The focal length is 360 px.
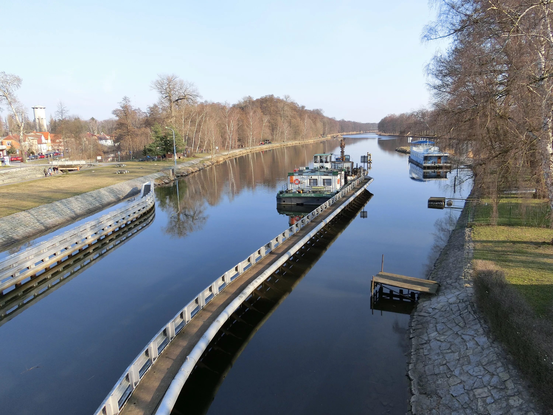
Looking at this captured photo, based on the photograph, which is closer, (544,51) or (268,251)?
(544,51)

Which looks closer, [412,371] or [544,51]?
[412,371]

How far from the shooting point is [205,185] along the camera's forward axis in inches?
2110

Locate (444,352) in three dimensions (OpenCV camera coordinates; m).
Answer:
(5.50, 4.72, 11.65)

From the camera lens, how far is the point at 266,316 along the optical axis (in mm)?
16062

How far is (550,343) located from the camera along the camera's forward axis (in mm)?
9227

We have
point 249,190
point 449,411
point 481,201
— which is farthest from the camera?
point 249,190

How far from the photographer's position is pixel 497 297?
1209 cm

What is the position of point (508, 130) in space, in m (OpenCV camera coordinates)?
(11.17, -3.72, 17.12)

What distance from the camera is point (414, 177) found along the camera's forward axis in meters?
58.4

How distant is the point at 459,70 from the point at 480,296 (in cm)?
1246

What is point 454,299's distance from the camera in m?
14.0

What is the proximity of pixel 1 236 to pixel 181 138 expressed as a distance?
2021 inches

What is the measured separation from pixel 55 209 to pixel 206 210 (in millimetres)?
13469

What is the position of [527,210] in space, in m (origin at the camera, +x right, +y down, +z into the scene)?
(16.93, 0.22, 24.02)

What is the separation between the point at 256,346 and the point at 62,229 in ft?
73.7

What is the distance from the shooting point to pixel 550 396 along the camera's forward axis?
26.2 feet

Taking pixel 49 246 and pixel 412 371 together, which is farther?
pixel 49 246

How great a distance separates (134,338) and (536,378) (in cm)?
1309

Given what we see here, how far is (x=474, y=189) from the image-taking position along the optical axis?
23.6 meters

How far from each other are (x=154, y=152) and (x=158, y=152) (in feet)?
2.62

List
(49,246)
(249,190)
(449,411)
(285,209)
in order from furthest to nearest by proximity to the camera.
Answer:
(249,190)
(285,209)
(49,246)
(449,411)

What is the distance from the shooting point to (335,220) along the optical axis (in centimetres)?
3212
